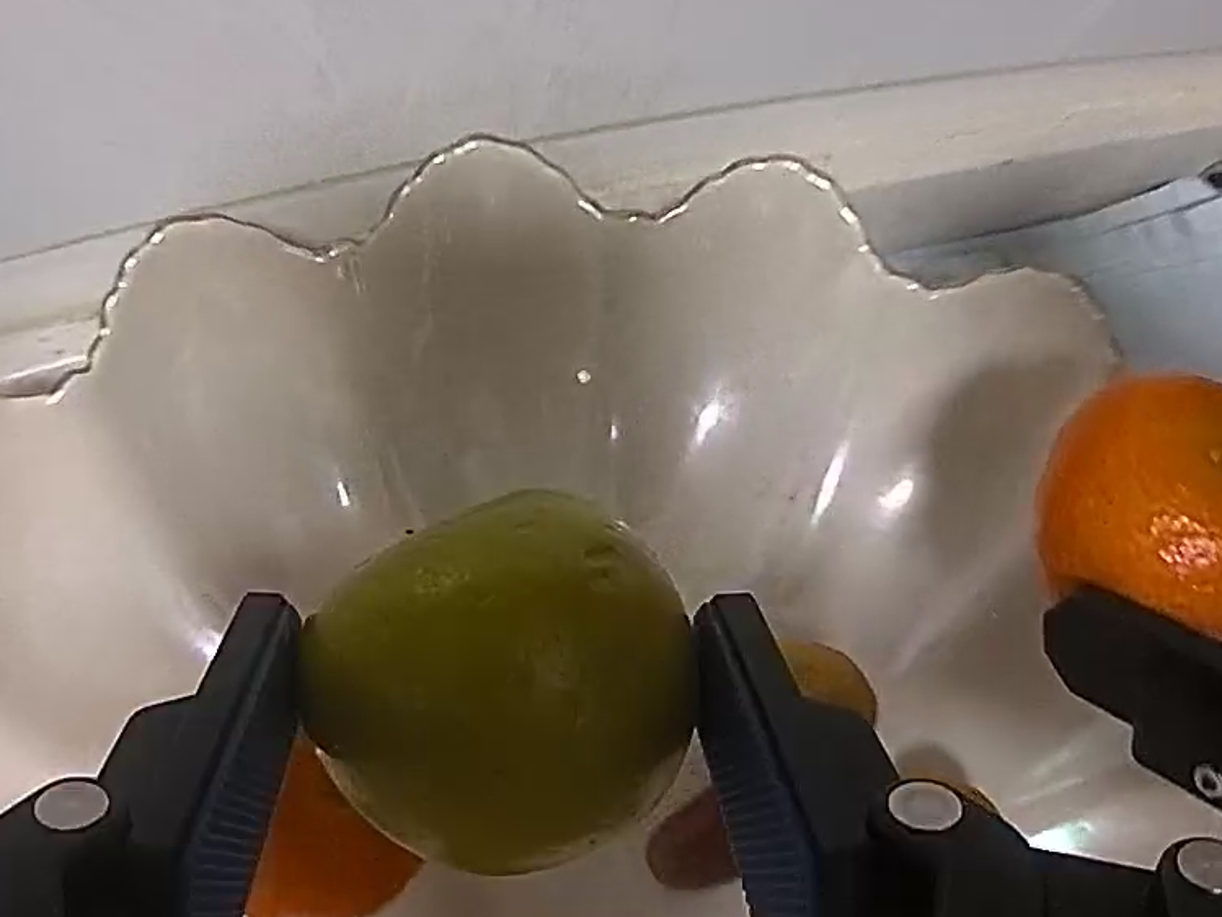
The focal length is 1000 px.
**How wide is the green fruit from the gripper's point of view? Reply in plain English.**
4.4 centimetres wide.

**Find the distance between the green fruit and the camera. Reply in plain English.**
It's roughly 9.8 centimetres from the lens.

